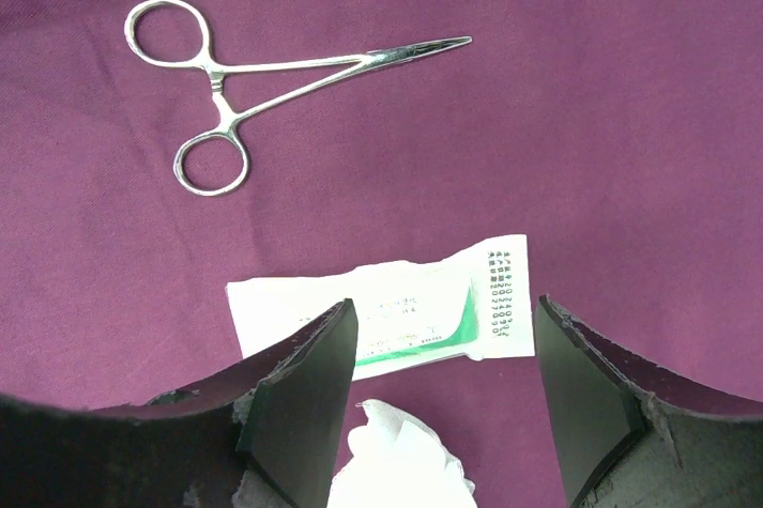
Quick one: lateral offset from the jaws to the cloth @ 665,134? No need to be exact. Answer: 10cm to the right
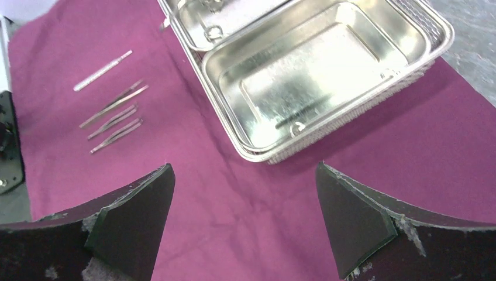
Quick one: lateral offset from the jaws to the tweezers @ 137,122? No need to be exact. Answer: 17cm to the left
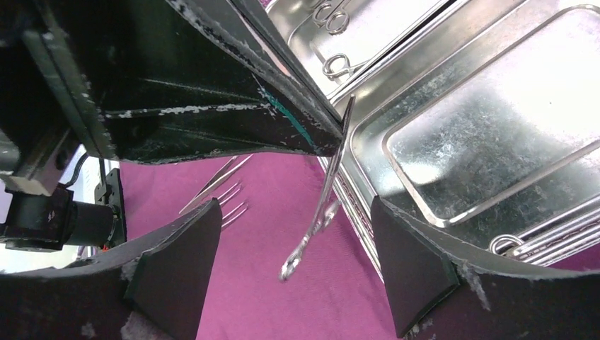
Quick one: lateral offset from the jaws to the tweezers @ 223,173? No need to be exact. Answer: 9cm to the left
